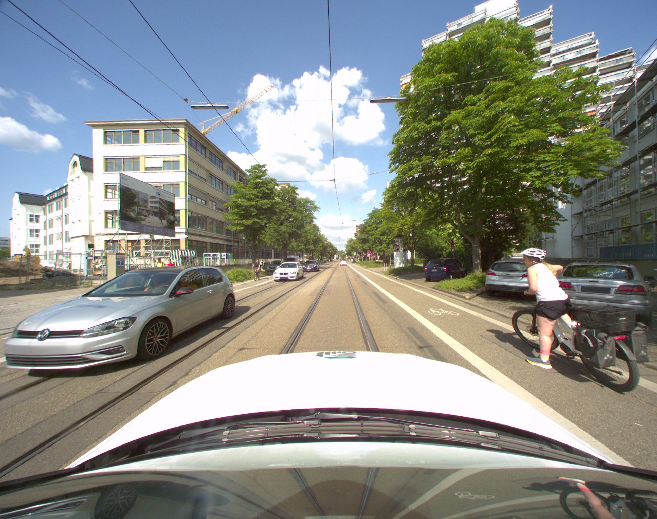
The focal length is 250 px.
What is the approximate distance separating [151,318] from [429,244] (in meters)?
32.2

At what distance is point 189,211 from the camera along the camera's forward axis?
35824 mm

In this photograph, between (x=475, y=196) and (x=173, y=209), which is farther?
(x=173, y=209)

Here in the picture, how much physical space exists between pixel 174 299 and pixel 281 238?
30.3 metres

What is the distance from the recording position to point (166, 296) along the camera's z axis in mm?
4358

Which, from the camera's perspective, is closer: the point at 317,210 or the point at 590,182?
the point at 590,182

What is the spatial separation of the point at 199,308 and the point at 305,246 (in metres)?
51.8

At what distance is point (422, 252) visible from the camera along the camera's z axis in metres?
34.1

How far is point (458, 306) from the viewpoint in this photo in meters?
7.92

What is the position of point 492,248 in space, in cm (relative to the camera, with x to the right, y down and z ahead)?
(1223, -69, 1882)

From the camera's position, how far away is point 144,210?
16.9 metres

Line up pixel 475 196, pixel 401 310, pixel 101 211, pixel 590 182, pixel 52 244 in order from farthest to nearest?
pixel 52 244 → pixel 101 211 → pixel 590 182 → pixel 475 196 → pixel 401 310

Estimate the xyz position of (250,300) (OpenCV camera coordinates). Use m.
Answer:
(-3.22, 1.63, 9.51)

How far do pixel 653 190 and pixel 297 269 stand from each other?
2228cm

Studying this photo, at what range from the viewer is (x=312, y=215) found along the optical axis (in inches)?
1439

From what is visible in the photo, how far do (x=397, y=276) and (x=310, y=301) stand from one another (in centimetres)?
1412

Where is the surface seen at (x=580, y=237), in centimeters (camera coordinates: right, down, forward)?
(2266, -190, 2250)

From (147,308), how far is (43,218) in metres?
99.6

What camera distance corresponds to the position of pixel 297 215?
1380 inches

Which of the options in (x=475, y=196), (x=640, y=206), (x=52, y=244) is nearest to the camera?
(x=475, y=196)

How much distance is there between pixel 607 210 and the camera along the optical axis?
18808 millimetres

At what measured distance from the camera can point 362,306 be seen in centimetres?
786

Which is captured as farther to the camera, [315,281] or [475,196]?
[315,281]
